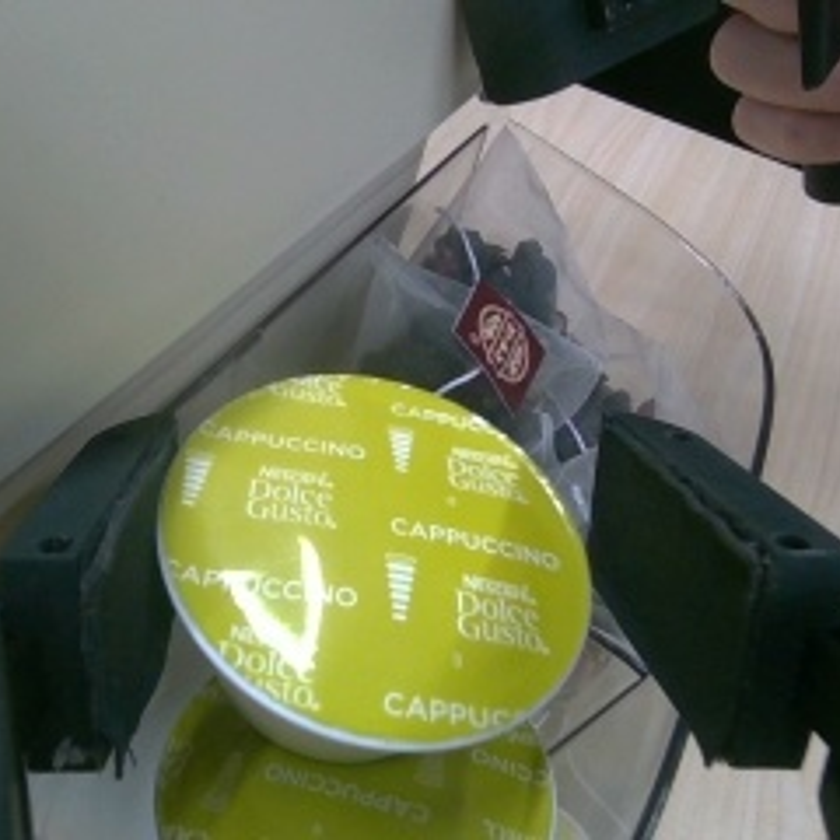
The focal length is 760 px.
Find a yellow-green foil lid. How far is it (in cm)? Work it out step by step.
Location: (372, 565)
Endpoints: (177, 466), (571, 663)
Size in pixels = sqrt((571 - 177)^2 + (663 - 466)^2) = 441 px
True size: about 4.6 cm
Depth = focal length * true size / size in pixels = 760 * 4.6 / 441 = 7.9 cm
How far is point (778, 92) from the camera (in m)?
0.183
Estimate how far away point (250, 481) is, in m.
0.083
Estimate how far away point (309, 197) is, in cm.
12.3
